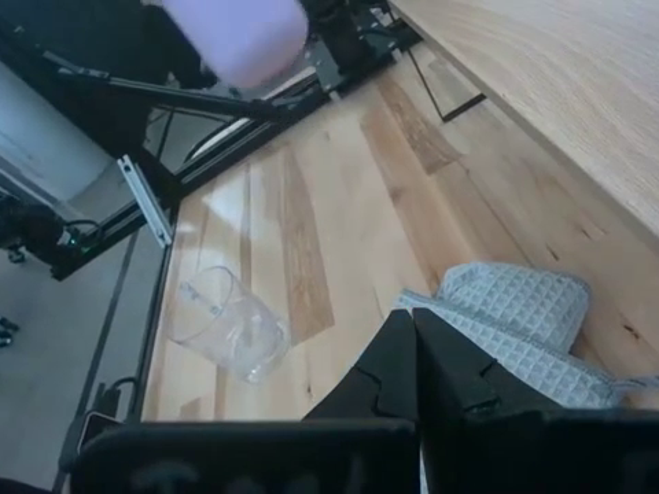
Q1. depth of the surface at 456,379
A1. 3 in

Q2. How far from the surface at 17,328 is the cloth at 511,323?
A2. 143 in

Q3. How far do you reckon the surface at 446,218 is from the surface at 246,330?
A3. 8 in

Q4. What distance separates the cloth at 511,323 from the camera?
A4. 10 in

